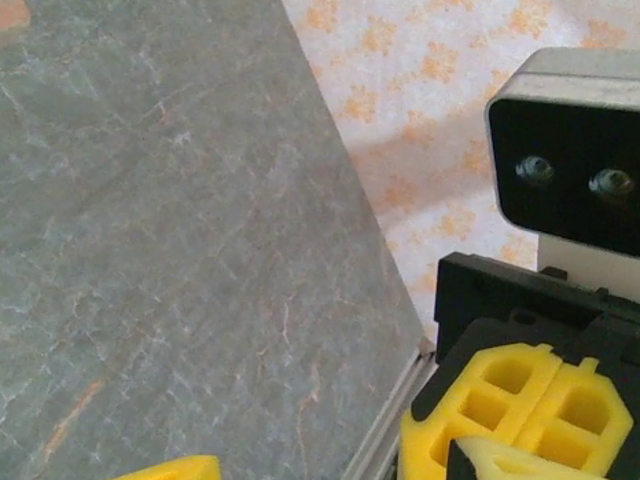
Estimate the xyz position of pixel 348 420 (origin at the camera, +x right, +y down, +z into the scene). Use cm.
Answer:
(2.8, 17.7, 52.2)

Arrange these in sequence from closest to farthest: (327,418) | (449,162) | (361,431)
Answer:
(327,418)
(361,431)
(449,162)

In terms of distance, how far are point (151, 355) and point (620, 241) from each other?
0.967 feet

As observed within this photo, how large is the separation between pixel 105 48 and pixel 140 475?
40.6 cm

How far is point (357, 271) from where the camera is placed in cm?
66.4

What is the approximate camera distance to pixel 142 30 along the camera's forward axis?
466mm

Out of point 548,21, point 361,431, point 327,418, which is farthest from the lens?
point 548,21

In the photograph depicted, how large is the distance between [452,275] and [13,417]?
0.742 ft

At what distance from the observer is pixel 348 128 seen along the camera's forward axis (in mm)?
815

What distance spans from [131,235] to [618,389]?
1.055 feet

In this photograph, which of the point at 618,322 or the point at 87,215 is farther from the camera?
the point at 87,215

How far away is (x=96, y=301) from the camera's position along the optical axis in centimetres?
32.8

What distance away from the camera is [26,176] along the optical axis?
1.044ft

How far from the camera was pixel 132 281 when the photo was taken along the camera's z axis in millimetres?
358

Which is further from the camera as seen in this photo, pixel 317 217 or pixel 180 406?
pixel 317 217

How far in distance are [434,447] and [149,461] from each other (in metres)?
0.249

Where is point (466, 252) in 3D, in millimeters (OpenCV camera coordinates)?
(211, 18, 778)

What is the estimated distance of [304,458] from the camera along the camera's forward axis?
44.3 cm

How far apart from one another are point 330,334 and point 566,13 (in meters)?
0.494

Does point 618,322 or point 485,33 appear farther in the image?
point 485,33

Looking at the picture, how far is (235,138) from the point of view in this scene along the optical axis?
1.744 feet

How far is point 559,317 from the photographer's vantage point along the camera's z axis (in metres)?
0.147

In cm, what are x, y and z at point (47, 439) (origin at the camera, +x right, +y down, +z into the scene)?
(-14.0, 10.2, 27.2)
